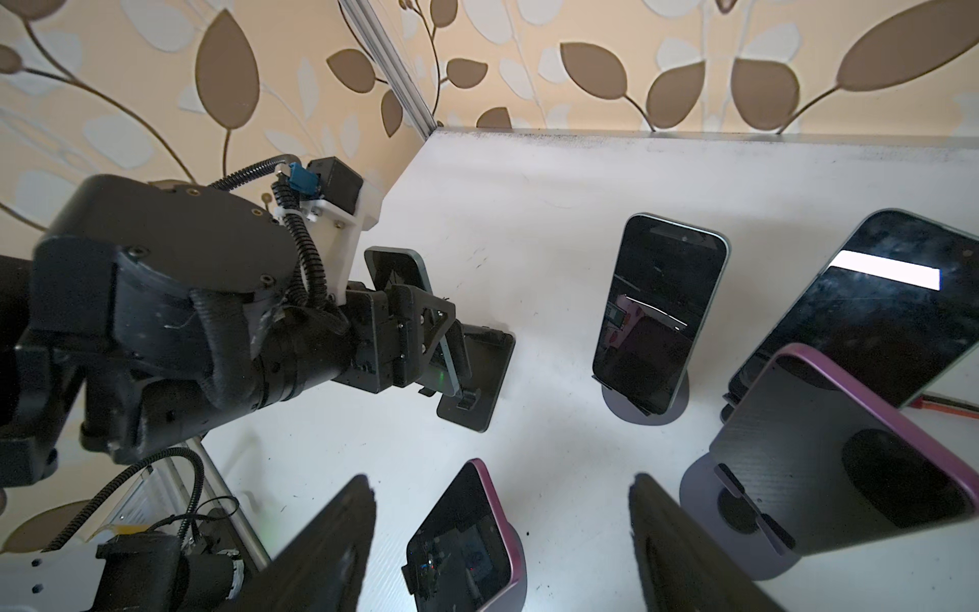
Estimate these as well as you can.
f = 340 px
Which direction, left or right, do you sweep the purple phone at <838, 470> to get it closer to the gripper, as the camera sees it?
=> left
Compared with panning right, does panning the camera left carry less or more chance of the round grey stand at <749, 549> blocking the middle of the view?
=> less
